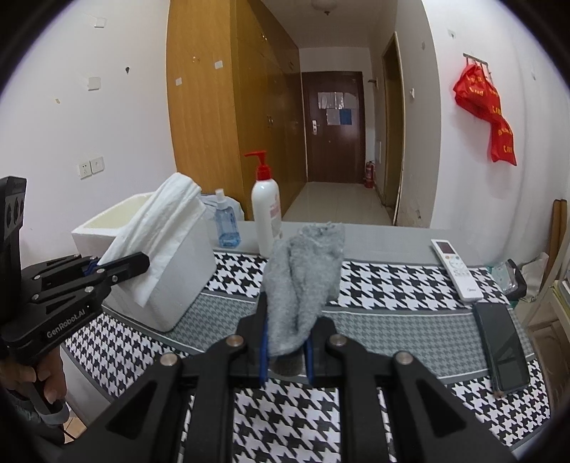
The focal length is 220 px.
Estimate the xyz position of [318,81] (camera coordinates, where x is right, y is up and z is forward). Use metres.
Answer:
(0.563, 2.728, 2.933)

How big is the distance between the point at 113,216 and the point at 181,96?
1.47 metres

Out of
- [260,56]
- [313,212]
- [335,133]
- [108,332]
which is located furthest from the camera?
[335,133]

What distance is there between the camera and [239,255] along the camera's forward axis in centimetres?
44.6

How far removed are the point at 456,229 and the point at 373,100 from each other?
2.85m

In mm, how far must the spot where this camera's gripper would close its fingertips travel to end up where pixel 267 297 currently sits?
31

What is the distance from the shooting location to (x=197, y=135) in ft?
4.49

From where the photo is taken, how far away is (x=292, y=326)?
88mm

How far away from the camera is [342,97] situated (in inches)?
117.42

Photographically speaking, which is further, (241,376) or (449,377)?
(449,377)

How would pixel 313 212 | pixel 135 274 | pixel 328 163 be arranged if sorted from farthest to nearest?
pixel 328 163
pixel 313 212
pixel 135 274

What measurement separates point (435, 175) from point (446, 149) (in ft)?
0.62

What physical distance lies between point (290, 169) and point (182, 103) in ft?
5.51

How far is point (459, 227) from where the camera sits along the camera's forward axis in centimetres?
109.7

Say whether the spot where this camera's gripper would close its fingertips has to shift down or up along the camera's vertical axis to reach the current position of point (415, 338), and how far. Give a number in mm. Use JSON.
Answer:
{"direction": "down", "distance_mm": 88}

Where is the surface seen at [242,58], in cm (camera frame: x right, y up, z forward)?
(-31.4, 135.3, 116.2)

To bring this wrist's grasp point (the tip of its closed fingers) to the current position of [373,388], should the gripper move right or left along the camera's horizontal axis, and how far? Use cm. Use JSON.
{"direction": "right", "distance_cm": 2.5}

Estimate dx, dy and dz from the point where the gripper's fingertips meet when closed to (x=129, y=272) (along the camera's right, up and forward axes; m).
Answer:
(-0.126, 0.012, 0.013)

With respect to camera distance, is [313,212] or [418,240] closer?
[418,240]

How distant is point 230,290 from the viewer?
0.35 m

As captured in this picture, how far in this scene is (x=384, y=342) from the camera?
23.4 cm

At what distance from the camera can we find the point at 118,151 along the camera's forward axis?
0.98m

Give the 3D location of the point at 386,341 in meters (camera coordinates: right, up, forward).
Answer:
(0.128, -0.125, 0.235)

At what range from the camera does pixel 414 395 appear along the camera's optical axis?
43 millimetres

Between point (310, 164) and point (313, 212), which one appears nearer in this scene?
point (313, 212)

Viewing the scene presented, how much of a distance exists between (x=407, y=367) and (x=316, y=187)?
3686 millimetres

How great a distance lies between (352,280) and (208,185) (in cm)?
148.5
